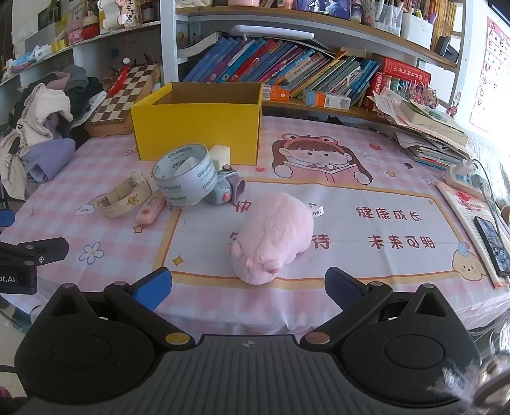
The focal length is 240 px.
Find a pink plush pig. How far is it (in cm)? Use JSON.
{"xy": [277, 229], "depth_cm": 22.3}
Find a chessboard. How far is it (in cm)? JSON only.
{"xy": [110, 118], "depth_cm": 51.3}
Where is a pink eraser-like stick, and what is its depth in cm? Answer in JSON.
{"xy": [149, 211], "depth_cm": 30.6}
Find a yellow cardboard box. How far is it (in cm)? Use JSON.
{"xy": [183, 113], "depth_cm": 36.9}
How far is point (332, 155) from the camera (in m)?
0.486
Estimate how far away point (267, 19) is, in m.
0.552
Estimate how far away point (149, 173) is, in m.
0.407
